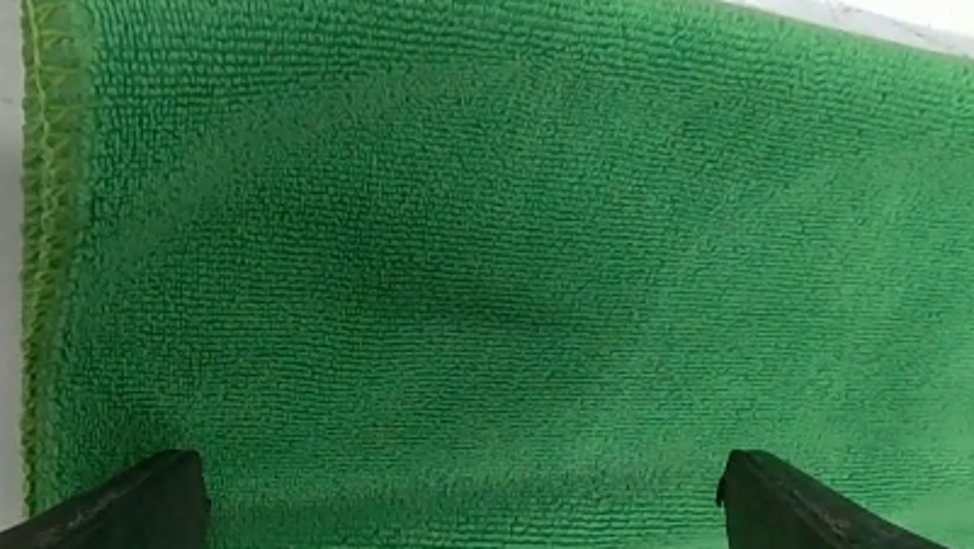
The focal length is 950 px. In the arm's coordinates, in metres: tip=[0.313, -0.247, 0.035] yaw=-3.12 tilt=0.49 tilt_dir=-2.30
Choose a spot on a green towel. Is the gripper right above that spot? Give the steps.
Green towel: pixel (462, 244)
Spot straight below the gripper: (436, 423)
Offset right in the image ~ 0.005 m
Offset up in the image ~ 0.033 m
Image right, in the arm's axes = (cos(yaw), sin(yaw)) = (cos(-3.12), sin(-3.12)) = (-1.000, -0.022)
Image up, in the arm's axes = (-sin(yaw), cos(yaw)) = (0.022, -1.000)
Move = offset right * image right + offset up * image up = 0.005 * (-1.000, -0.022) + 0.033 * (0.022, -1.000) = (-0.004, -0.033) m
Target = tip + move = (0.313, -0.247) + (-0.004, -0.033) = (0.309, -0.280) m
Distance to move = sqrt((-0.004)**2 + (-0.033)**2) = 0.033 m
Lined up (within 0.02 m)? 0.033 >= 0.02, so no
